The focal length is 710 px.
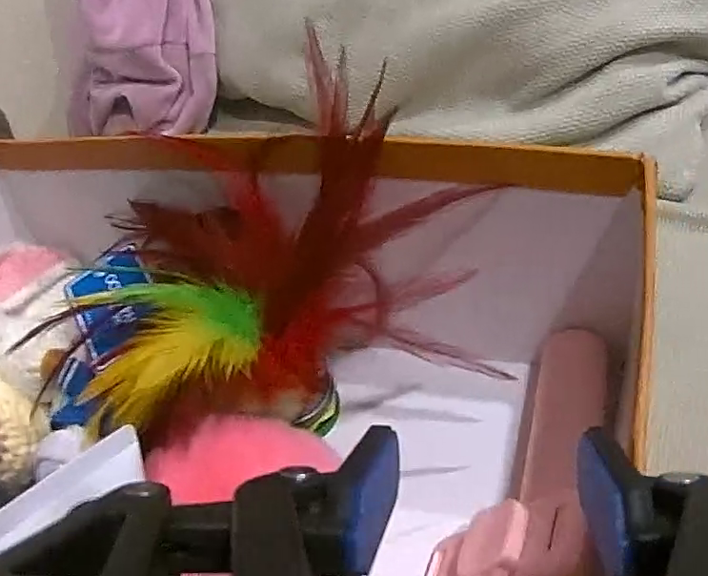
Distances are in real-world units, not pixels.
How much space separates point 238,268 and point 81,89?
12.58 inches

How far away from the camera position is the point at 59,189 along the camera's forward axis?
1.007 ft

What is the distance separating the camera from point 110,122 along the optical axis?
46.9cm

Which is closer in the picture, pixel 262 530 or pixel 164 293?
pixel 262 530

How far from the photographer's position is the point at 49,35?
18.85 inches

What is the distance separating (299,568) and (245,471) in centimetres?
15.5

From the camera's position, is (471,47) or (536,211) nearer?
(536,211)

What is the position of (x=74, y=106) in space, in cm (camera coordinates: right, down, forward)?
(-21.1, -13.1, 49.3)

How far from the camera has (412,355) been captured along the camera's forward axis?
310 mm

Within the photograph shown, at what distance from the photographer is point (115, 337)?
0.873 ft

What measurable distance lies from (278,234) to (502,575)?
0.14 metres

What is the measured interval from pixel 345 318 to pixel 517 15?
0.23 m

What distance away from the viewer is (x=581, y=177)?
0.715ft

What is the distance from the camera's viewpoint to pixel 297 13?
425mm

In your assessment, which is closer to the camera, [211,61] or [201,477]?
[201,477]

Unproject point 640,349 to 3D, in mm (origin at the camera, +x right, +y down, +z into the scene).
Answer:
(67, 15, 158)

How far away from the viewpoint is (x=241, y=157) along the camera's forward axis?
26.0 cm
